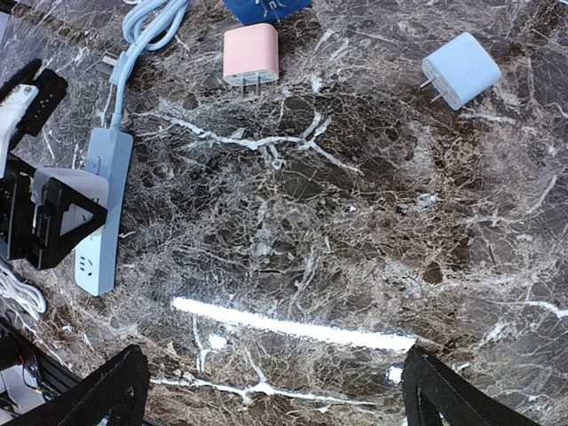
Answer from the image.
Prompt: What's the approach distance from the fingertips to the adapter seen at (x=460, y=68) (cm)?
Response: The adapter seen at (x=460, y=68): 12.8 centimeters.

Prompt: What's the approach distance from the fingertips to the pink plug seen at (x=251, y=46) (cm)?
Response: The pink plug seen at (x=251, y=46): 18.0 centimeters.

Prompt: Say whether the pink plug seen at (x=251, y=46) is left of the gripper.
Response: Yes.

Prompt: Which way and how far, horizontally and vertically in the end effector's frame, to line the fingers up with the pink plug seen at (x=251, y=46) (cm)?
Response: Move 1.9 centimeters to the left and 11.3 centimeters up.

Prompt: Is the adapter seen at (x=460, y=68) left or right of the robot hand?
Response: Right, I think.

